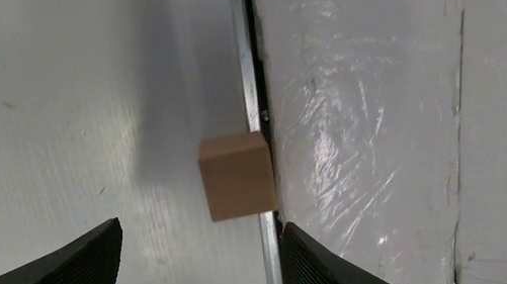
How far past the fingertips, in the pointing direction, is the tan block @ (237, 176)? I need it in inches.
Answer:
1.0
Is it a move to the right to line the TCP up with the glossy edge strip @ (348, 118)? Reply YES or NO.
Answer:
YES
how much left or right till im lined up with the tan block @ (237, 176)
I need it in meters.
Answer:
0.015 right
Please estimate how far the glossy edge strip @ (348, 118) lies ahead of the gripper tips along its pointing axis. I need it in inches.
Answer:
2.3
